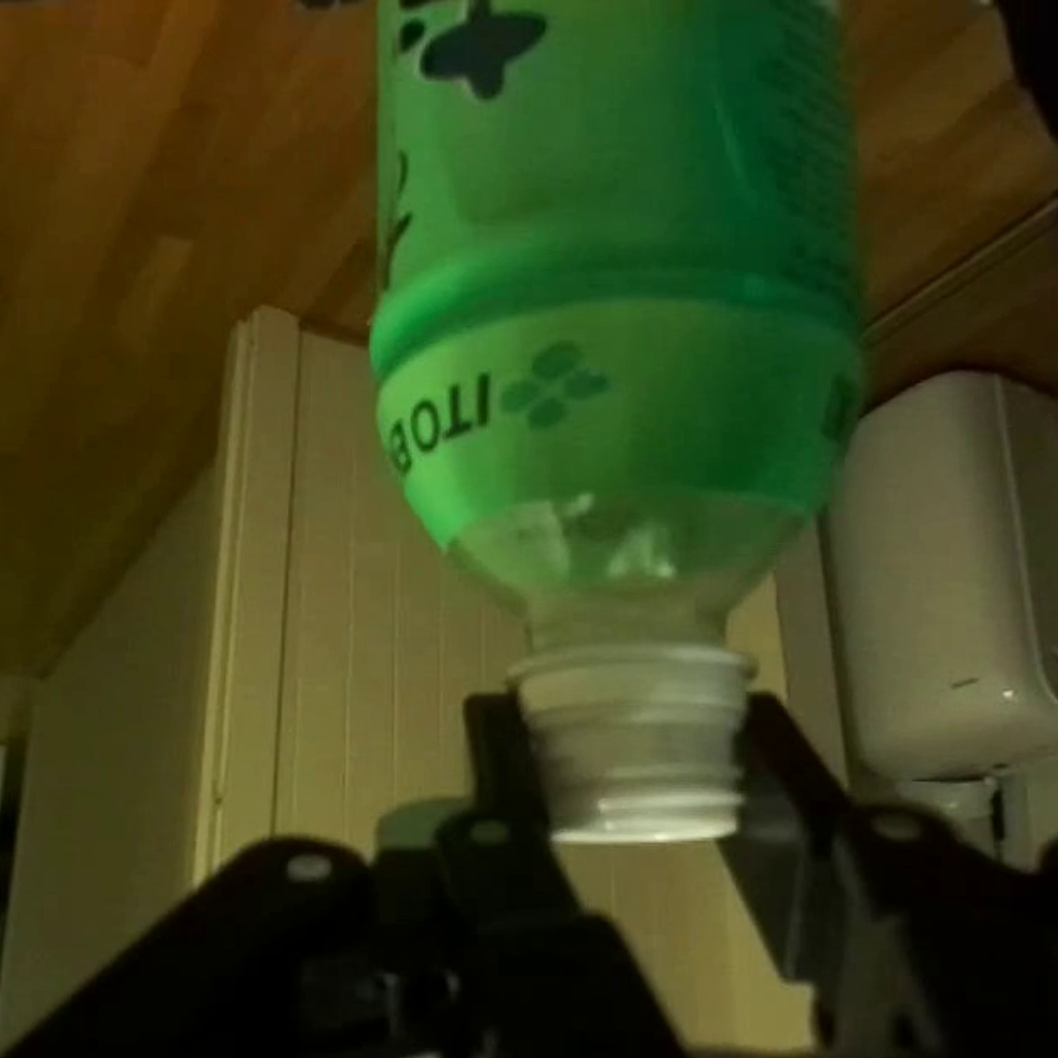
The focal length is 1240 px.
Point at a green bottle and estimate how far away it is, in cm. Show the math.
Location: (618, 339)
Endpoints: (377, 422), (853, 422)
Size in the image = 853 - 377 = 476 px
True size ≈ 5.9 cm
Distance from the camera = focal length × true size / size in the image = 1240 × 5.9 / 476 = 15.4 cm
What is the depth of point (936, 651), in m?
2.005
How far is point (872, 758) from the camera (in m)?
2.117
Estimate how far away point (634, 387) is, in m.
0.141
